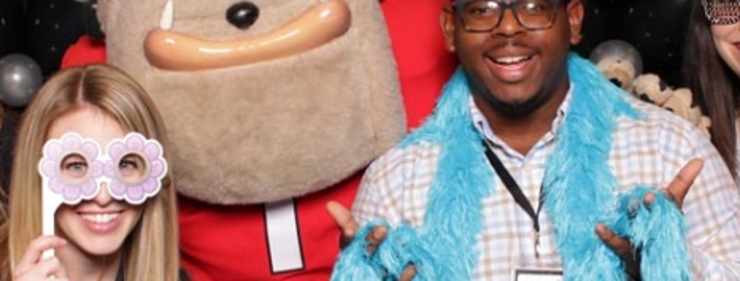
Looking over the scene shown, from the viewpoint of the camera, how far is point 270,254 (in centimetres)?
229

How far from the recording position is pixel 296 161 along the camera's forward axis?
2.18 m

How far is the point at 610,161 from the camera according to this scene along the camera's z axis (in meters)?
2.01

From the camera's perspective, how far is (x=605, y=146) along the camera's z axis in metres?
2.00

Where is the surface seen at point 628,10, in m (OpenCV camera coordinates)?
(0.56, -0.28, 2.98)

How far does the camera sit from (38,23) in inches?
117

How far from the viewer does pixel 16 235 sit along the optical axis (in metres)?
1.94

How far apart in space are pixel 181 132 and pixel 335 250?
35 cm

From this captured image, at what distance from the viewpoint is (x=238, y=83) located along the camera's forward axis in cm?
213

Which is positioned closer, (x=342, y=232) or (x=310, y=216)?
(x=342, y=232)

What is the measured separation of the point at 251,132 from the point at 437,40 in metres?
0.42

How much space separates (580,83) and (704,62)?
0.30m

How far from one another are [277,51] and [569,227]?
0.55 metres

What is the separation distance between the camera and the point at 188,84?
214cm

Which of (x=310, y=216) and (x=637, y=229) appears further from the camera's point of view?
(x=310, y=216)

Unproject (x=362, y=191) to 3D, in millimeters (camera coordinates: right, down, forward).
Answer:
(-11, 80, 2138)

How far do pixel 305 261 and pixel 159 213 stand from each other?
366 mm

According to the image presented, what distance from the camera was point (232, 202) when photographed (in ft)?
7.29

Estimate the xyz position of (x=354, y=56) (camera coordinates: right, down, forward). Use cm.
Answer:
(-2, -14, 219)

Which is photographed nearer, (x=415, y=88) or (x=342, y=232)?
(x=342, y=232)

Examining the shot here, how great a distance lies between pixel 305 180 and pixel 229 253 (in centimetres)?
21
